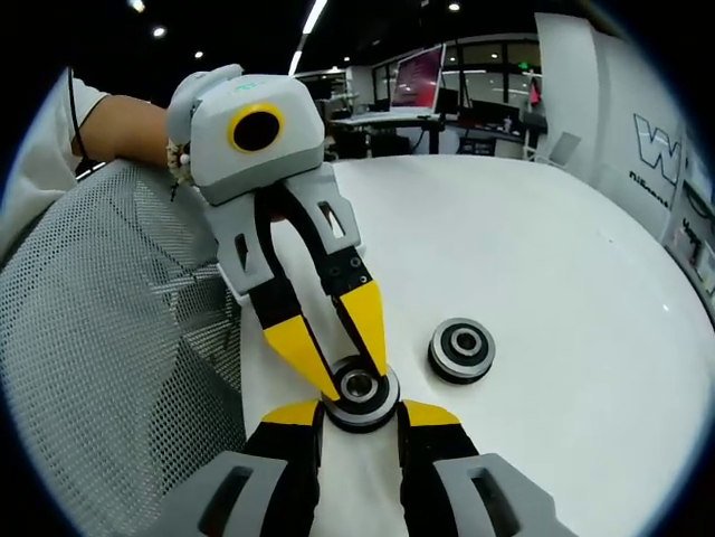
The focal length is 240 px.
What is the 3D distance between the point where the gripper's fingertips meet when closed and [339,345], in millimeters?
44

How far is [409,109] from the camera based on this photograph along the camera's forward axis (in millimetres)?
597

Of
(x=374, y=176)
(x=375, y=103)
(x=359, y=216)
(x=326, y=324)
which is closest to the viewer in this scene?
(x=326, y=324)

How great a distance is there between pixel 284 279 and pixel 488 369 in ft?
0.426

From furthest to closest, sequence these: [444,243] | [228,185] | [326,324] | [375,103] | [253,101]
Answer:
[375,103] > [444,243] > [326,324] > [228,185] > [253,101]

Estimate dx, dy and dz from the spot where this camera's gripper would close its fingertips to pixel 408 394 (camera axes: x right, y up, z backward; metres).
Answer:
(0.024, -0.003, -0.004)

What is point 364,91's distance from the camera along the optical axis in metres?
3.924

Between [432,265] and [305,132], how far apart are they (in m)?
0.161

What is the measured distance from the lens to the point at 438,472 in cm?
5.0

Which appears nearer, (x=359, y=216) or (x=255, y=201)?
(x=255, y=201)

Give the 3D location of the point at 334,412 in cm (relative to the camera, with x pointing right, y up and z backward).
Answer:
(-1.3, -6.5, -10.9)

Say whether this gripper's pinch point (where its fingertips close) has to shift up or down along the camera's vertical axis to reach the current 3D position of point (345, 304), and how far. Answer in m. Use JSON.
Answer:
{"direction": "up", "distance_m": 0.053}

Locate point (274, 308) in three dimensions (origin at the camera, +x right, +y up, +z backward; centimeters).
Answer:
(-4.2, -1.1, -11.0)

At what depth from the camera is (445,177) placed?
0.411m

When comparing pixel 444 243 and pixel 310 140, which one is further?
pixel 444 243

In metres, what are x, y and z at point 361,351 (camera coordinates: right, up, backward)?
(0.000, -0.036, -0.126)

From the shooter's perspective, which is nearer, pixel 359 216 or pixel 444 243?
pixel 444 243

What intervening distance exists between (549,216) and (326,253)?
401mm

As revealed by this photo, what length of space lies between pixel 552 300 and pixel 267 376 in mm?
250

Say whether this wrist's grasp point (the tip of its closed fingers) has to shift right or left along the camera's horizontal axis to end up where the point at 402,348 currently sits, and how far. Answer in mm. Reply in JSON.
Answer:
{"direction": "right", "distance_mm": 24}

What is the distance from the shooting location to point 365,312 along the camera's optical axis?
0.388 ft

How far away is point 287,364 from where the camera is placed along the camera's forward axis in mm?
149

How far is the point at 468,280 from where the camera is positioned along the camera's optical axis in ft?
0.646

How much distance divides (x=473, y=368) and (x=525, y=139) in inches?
101.71

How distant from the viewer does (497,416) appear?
11.0cm

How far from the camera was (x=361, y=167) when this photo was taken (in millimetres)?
473

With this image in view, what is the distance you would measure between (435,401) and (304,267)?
16.3 centimetres
